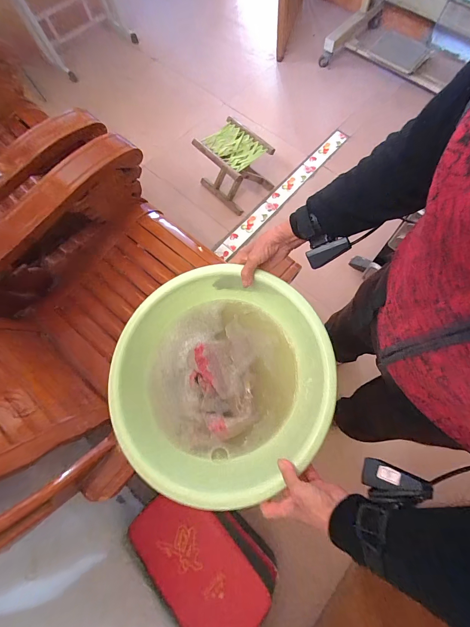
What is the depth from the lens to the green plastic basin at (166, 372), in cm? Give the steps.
Edge pixels: (225, 263), (225, 511)
Real span across the view ≈ 43.0 cm
Span in the image = 511 - 263 = 248 px
Focal length ≈ 300 px
Depth = focal length · real span / span in the image = 300 · 43.0 / 248 = 52.0 cm
